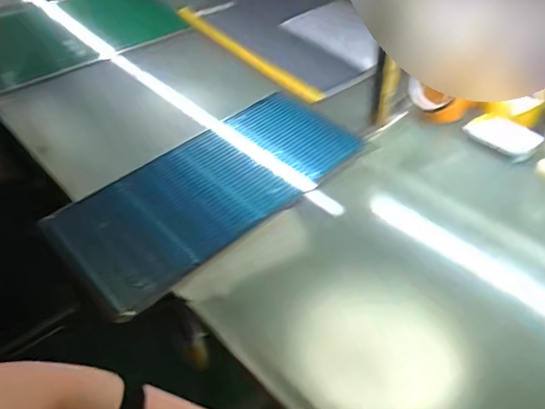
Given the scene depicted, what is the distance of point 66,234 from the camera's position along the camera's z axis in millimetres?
758

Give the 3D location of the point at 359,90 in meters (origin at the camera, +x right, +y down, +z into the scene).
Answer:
(0.188, -0.246, 1.010)

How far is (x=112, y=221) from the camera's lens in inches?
30.20

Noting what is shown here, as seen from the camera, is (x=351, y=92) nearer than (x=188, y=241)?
No

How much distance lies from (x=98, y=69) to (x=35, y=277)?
1.768ft

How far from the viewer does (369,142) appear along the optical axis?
34.38 inches

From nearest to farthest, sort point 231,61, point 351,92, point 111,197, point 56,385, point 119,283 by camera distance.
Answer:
point 56,385, point 119,283, point 111,197, point 351,92, point 231,61

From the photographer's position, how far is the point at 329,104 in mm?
1011

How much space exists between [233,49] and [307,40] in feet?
0.805

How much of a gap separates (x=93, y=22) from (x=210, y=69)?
4.672ft

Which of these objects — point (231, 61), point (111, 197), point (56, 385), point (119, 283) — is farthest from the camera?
point (231, 61)

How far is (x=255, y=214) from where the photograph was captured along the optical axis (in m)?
0.759

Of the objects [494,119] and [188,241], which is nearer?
[188,241]

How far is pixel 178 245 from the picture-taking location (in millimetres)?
723

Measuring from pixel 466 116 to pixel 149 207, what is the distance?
0.592 metres

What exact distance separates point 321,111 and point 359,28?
0.580 metres

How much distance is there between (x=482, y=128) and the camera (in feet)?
2.757

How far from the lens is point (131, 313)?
0.633 m

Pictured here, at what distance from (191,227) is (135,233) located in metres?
0.091

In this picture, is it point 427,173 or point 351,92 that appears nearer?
point 427,173

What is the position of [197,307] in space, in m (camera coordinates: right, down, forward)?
(-0.104, 0.142, 0.650)

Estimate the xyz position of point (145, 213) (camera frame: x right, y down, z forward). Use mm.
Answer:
(-210, 14, 775)

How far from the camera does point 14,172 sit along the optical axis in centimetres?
122.5
